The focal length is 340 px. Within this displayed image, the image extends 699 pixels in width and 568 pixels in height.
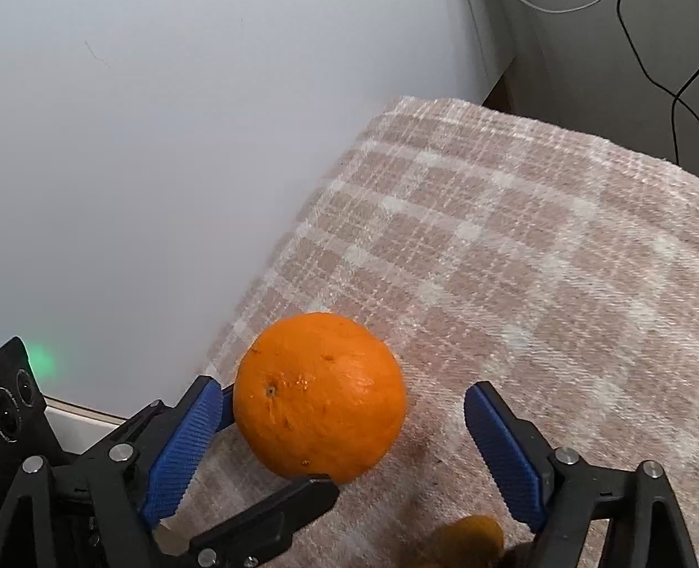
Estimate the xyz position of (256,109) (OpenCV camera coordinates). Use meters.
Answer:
(-0.060, -0.113, 0.197)

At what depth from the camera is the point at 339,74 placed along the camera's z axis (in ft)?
0.739

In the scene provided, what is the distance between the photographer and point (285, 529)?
8.6 cm

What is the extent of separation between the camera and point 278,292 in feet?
0.703

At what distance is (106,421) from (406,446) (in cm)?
22.5

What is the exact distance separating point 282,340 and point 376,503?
8.5cm

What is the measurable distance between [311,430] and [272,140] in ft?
0.609

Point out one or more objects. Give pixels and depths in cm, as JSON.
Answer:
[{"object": "white wall panel", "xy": [113, 161], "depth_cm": 15.0}, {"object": "tablecloth", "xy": [560, 273], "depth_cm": 13.5}]

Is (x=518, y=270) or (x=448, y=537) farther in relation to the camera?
(x=518, y=270)

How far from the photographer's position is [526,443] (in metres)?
0.072

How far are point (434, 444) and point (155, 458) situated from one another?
4.33 inches

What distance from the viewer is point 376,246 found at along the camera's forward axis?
0.192 meters

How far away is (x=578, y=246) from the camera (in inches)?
5.28

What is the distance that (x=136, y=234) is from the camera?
0.583 ft

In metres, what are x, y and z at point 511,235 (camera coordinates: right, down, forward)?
(0.079, -0.024, 0.154)

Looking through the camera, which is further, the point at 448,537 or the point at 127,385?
the point at 127,385

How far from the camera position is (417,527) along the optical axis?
11.8 cm

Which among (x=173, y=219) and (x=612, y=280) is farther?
(x=173, y=219)
